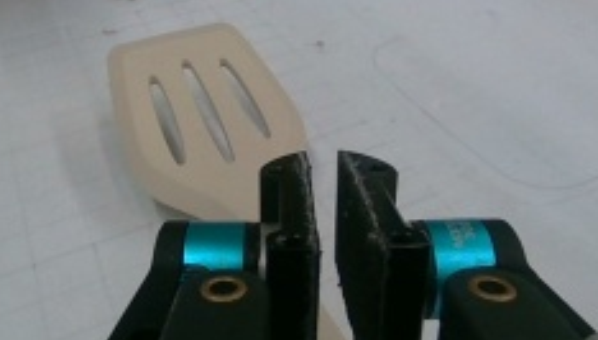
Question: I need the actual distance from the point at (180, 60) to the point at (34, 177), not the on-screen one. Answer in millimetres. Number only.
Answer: 88

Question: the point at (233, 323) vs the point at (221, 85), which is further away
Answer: point at (221, 85)

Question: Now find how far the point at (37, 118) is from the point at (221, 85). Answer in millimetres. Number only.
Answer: 112

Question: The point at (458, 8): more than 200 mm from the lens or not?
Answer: yep

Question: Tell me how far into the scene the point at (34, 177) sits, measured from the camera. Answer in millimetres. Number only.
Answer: 254

